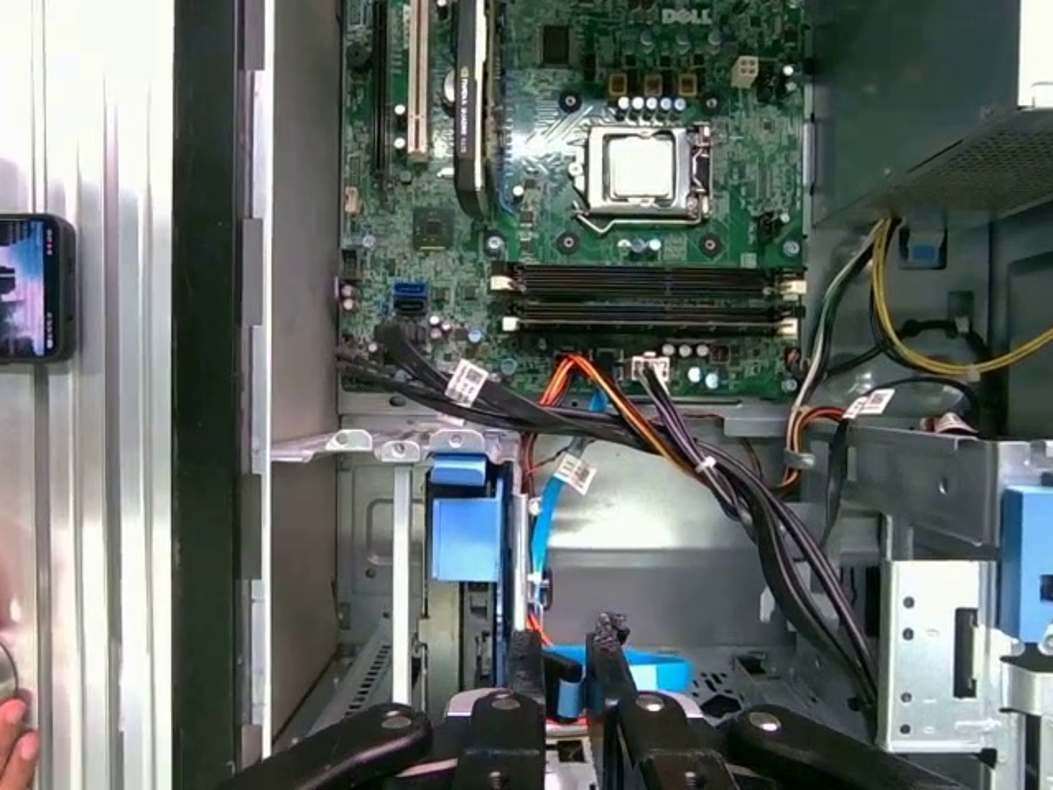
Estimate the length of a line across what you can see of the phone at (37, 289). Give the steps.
True span ≈ 7.9 cm
Edges: (37, 214), (37, 361)
Apparent span = 361 - 214 = 147 px
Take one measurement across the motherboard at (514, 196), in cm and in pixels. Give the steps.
True span ≈ 24.3 cm
Edges: (343, 195), (802, 199)
Apparent span = sqrt((802 - 343)^2 + (199 - 195)^2) = 459 px
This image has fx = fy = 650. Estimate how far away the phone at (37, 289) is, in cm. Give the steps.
Distance = focal length * true span / apparent span = 650 * 7.9 / 147 = 34.9 cm
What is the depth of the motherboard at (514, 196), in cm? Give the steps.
Distance = focal length * true span / apparent span = 650 * 24.3 / 459 = 34.4 cm
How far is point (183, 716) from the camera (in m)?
0.188
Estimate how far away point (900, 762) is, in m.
0.095
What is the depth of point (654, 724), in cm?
10.4
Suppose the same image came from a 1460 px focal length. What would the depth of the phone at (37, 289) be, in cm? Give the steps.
Distance = focal length * true span / apparent span = 1460 * 7.9 / 147 = 78.5 cm
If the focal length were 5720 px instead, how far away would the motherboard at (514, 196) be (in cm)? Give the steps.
Distance = focal length * true span / apparent span = 5720 * 24.3 / 459 = 302.8 cm
